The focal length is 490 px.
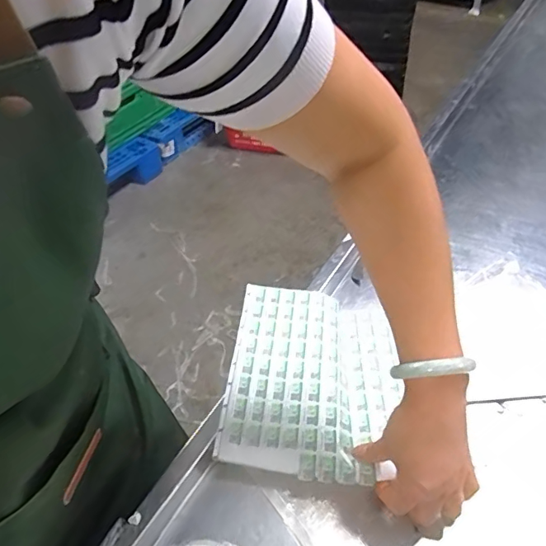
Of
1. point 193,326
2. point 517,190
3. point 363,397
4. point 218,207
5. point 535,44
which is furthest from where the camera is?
point 218,207

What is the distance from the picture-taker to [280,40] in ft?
0.907

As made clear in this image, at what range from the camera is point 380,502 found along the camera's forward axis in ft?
1.630

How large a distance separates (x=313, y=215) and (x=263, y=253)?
0.301m

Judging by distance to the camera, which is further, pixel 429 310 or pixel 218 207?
pixel 218 207

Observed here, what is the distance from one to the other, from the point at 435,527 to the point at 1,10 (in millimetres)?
533

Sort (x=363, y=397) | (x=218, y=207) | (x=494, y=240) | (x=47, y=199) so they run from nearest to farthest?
(x=47, y=199)
(x=363, y=397)
(x=494, y=240)
(x=218, y=207)

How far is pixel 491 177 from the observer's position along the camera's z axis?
0.890m

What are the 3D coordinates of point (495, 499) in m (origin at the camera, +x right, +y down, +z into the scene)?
(0.233, 0.238, 0.512)

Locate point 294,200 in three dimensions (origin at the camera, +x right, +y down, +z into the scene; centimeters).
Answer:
(8.9, -31.0, 207.3)

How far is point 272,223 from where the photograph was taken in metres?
2.002

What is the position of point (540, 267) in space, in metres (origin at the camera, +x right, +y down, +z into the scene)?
(0.403, -0.008, 0.736)

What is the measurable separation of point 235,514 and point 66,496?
168 millimetres

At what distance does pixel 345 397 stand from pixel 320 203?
1.603 m

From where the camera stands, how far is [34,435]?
0.342 metres

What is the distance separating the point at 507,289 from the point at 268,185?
1.590m

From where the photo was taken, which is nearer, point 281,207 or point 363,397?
point 363,397

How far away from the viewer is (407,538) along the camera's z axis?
0.473 metres

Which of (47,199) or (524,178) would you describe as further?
(524,178)

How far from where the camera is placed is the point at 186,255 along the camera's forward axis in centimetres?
189.2

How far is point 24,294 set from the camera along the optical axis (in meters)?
0.244

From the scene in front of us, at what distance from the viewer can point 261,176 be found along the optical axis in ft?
7.368

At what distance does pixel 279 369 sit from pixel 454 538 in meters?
0.245
